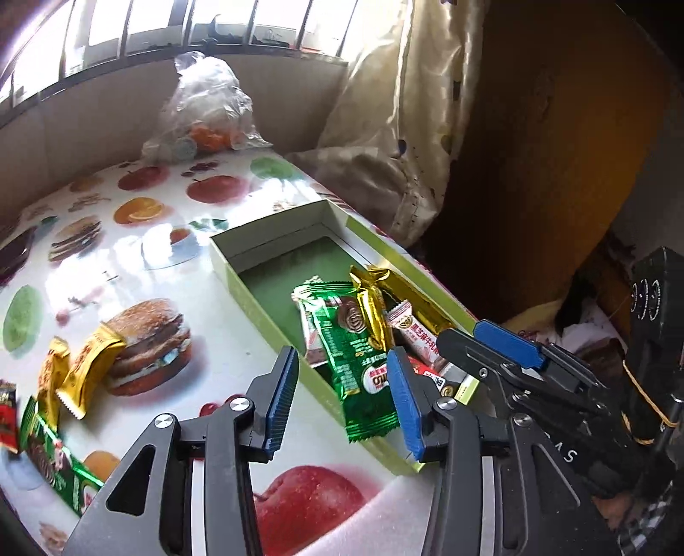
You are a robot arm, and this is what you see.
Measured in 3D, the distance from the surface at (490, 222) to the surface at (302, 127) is 67.8 cm.
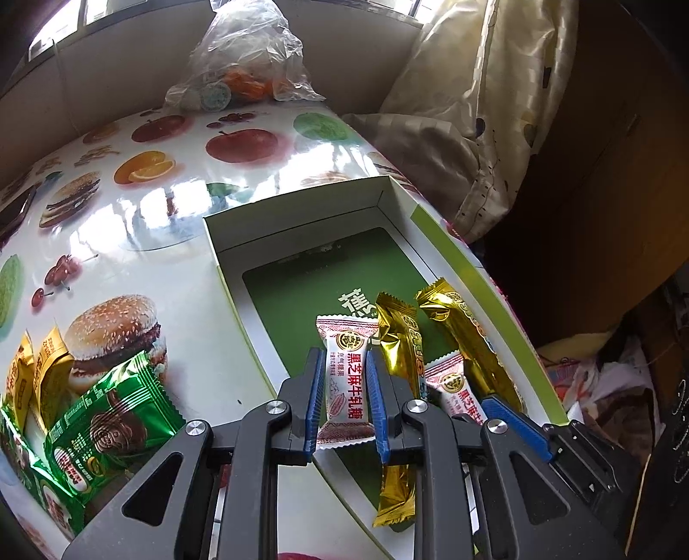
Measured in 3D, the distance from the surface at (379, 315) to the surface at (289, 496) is 11.4 cm.
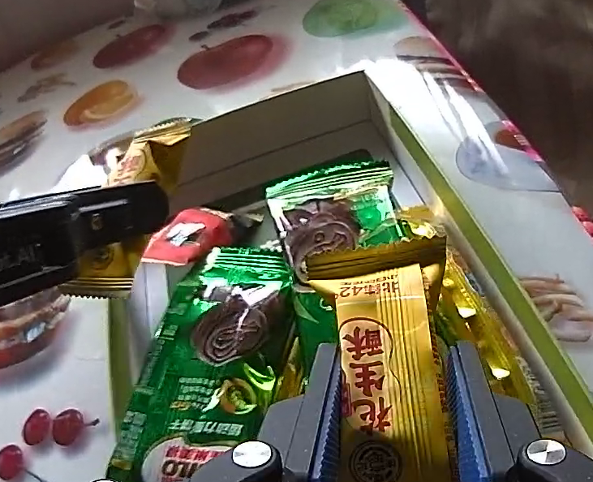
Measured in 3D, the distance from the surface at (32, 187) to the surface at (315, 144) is 22.3 cm.
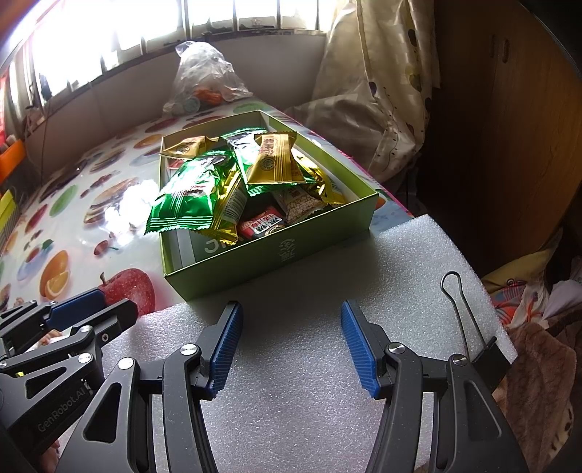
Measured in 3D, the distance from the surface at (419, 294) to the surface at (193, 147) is 23.8 cm.
